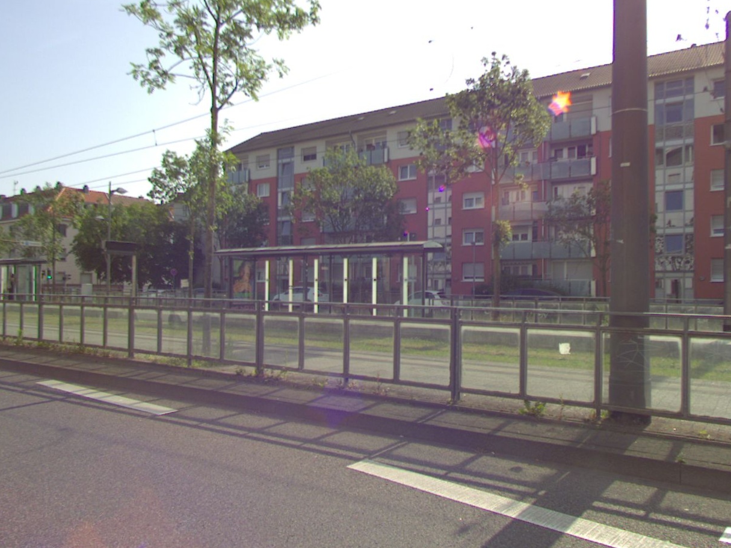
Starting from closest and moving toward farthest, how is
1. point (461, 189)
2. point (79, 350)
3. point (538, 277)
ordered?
1. point (79, 350)
2. point (538, 277)
3. point (461, 189)

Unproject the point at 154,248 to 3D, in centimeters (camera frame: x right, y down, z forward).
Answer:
(-2257, -266, 6387)

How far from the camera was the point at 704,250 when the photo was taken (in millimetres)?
35788

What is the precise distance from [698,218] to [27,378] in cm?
3697

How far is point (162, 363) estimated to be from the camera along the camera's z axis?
8957mm

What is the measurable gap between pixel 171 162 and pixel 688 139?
3003 centimetres

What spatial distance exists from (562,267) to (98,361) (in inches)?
1447

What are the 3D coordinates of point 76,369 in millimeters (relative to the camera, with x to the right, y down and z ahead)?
(-4359, 1402, 8984)

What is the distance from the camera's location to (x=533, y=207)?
41.3 m

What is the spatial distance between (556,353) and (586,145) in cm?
3113

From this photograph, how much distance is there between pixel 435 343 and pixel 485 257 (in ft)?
93.0

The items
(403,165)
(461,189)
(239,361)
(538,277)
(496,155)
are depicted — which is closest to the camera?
(239,361)

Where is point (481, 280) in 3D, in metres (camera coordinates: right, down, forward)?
(8.54, 0.42, 44.33)

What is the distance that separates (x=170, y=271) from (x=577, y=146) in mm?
43743

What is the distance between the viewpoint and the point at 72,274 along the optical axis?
77.3 meters

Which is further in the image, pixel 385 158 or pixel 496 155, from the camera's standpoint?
pixel 385 158

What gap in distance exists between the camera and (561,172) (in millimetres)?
40538

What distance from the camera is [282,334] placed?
1915cm

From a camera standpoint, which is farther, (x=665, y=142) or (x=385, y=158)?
(x=385, y=158)

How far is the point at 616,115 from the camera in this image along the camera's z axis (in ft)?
17.8

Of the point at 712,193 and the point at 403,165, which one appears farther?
the point at 403,165

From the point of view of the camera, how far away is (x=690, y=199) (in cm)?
3845

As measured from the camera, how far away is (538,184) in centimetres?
4166
